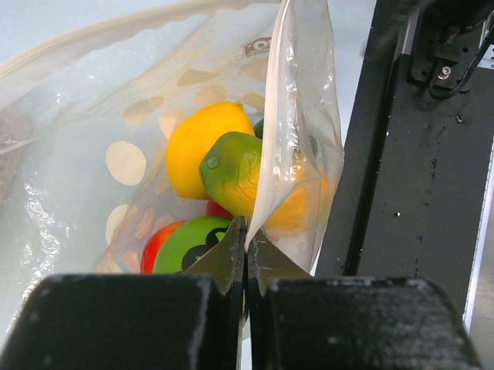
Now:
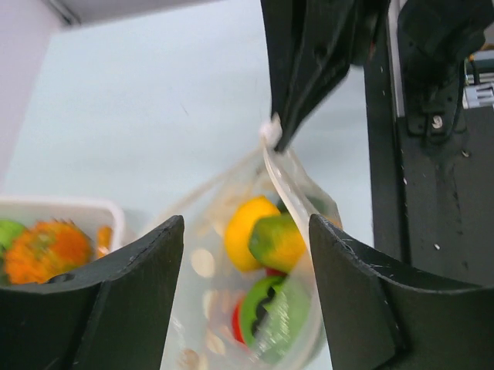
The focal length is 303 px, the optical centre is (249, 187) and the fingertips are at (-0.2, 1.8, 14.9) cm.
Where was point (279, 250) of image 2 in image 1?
[242, 186]
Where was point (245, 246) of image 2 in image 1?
[195, 163]
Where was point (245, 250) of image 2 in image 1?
[194, 170]
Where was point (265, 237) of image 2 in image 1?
[229, 159]
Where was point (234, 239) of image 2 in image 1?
[182, 149]
